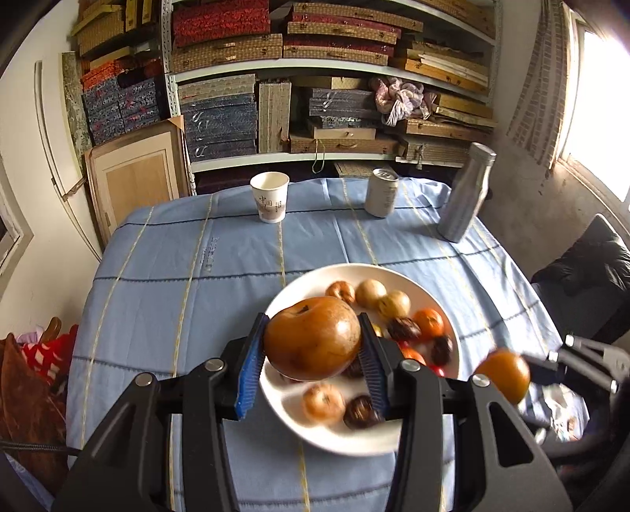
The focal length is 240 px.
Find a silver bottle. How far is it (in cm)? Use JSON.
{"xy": [467, 193], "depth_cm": 38.2}
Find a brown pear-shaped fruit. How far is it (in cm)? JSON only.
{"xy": [313, 339], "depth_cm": 9.2}
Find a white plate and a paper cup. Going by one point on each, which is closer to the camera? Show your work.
White plate: at (315, 437), depth ≈ 19.0 cm
Paper cup: at (270, 197), depth ≈ 42.1 cm
Compare the depths: 19.0 < 42.1
Closer: white plate
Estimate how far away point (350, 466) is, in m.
0.19
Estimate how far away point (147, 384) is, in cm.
6.1
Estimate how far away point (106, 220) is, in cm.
100.7
